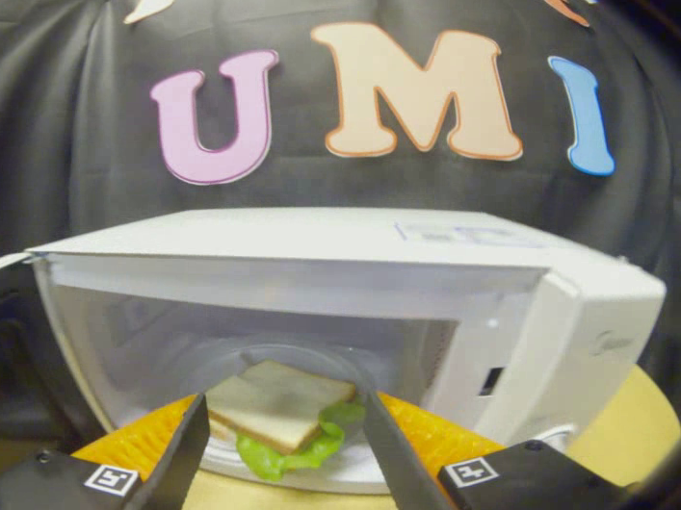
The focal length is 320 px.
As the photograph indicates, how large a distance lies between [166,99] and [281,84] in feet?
0.88

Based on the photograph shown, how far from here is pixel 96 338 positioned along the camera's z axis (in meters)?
0.20

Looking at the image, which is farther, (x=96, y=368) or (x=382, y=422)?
(x=96, y=368)

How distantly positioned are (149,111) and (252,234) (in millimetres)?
581

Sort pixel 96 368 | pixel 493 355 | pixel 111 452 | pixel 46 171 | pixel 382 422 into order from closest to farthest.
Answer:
pixel 111 452 → pixel 382 422 → pixel 493 355 → pixel 96 368 → pixel 46 171

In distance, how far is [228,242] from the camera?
18.9 cm

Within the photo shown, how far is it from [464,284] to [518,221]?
0.51 meters

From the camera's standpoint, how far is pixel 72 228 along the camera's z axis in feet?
1.93

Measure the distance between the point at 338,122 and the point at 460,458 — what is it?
56.6cm

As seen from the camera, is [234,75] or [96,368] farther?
[234,75]

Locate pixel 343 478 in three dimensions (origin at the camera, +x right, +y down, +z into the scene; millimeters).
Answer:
(14, 216, 201)

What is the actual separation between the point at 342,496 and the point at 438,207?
52.2 cm

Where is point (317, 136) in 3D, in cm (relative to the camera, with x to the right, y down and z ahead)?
(-3.4, -24.7, 53.0)

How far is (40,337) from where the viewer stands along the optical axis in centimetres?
42.0

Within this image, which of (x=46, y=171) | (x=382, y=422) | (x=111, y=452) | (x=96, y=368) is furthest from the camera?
(x=46, y=171)

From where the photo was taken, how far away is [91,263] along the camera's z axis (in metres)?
0.16

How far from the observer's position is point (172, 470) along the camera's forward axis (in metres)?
0.07

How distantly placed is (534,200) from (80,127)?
3.566ft

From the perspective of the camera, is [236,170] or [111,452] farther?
[236,170]

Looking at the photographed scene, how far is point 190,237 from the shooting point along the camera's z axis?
0.21 m

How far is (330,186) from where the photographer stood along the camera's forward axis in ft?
1.82

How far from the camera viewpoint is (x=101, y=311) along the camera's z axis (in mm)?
216

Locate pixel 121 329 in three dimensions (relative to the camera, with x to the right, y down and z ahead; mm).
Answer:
(-214, 84, 244)
